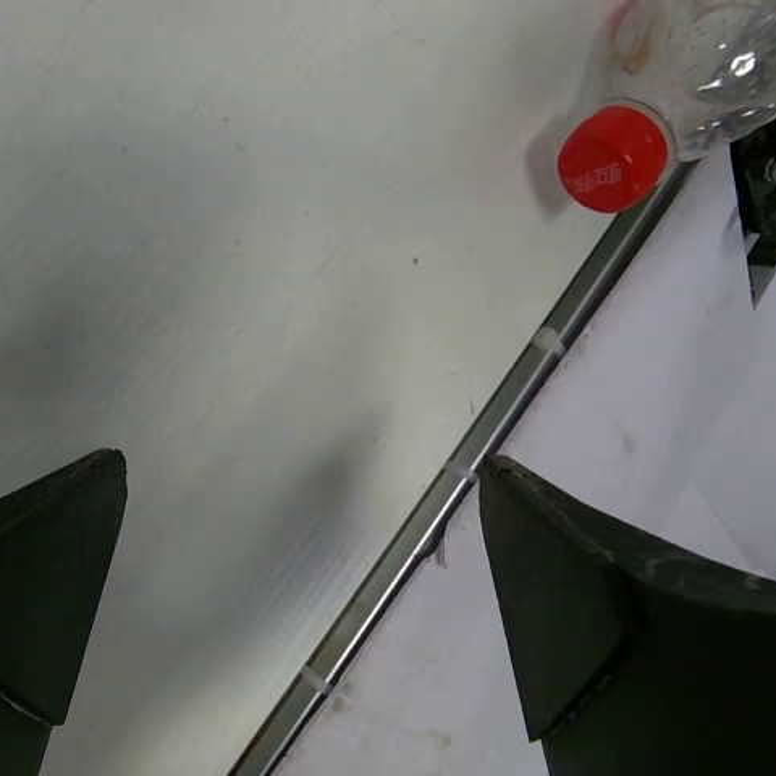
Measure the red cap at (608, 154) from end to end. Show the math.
Actual size ~ 3.0 cm
Edge pixels: (580, 126), (648, 193)
Size in the image = sqrt((648 - 580)**2 + (193 - 126)**2) = 95 px
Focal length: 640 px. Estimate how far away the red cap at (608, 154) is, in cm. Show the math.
Distance = focal length * actual size / size in the image = 640 * 3.0 / 95 = 20.2 cm
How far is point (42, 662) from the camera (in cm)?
10.8
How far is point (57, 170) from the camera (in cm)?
14.0
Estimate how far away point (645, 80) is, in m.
0.205
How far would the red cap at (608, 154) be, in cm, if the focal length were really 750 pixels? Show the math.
Distance = focal length * actual size / size in the image = 750 * 3.0 / 95 = 23.7 cm
